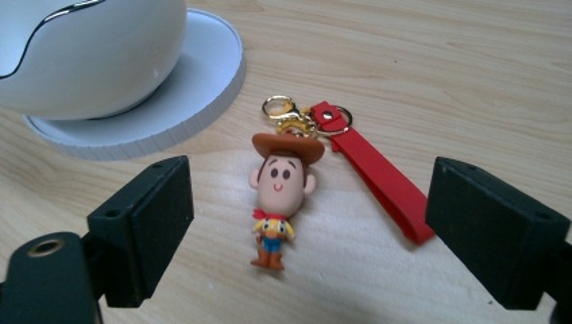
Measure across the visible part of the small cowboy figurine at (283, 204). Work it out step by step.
Real size ≈ 6.8 cm
Opposite edges: (279, 269), (289, 135)
Size in pixels = √((289 − 279)² + (269 − 135)²) = 134 px
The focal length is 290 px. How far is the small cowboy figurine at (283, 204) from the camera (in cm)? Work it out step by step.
Depth = focal length × real size / size in pixels = 290 × 6.8 / 134 = 14.7 cm
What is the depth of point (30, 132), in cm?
21.2
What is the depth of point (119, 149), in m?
0.184
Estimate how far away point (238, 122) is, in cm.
20.5
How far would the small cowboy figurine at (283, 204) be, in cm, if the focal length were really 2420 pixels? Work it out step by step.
Depth = focal length × real size / size in pixels = 2420 × 6.8 / 134 = 122.8 cm
